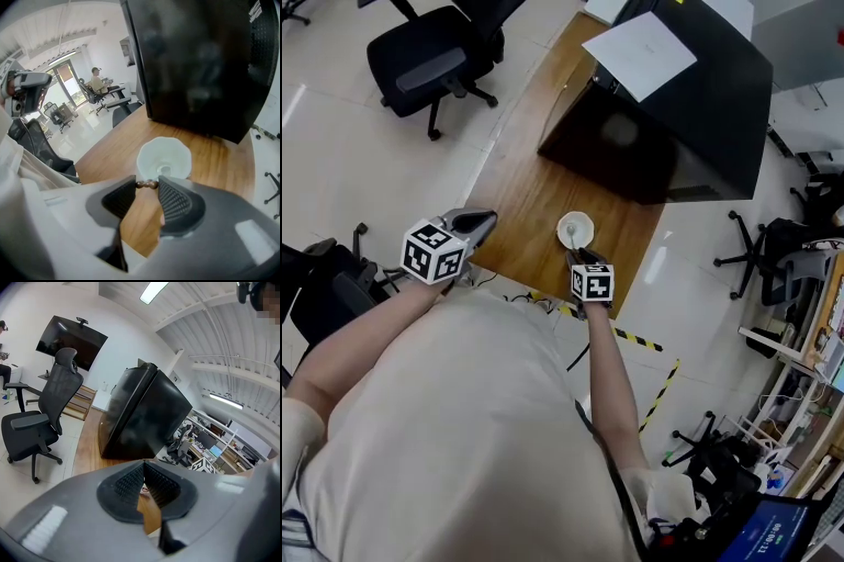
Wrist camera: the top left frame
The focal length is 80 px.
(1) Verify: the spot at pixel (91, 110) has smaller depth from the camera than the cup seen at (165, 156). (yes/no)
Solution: no
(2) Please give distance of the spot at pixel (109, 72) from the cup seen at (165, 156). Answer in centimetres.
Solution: 385.9 cm
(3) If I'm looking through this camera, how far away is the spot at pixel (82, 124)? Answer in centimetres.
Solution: 241.4 cm
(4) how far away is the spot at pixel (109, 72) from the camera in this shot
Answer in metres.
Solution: 2.626 m
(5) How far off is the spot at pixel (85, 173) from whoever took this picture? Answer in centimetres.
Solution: 26.9 cm
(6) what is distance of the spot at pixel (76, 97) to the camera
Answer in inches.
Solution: 129.8 in
